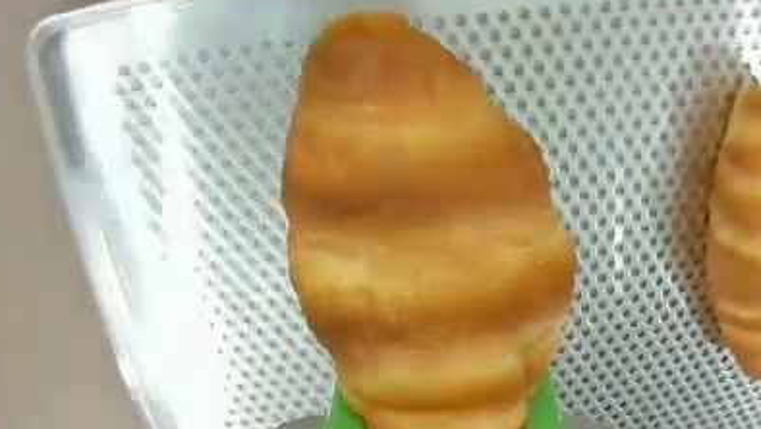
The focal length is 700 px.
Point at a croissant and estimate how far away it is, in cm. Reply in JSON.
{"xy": [431, 265], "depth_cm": 10.3}
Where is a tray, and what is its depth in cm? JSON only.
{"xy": [634, 74], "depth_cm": 27.5}
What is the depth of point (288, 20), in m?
0.249
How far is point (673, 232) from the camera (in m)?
0.305
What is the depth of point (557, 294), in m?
0.113
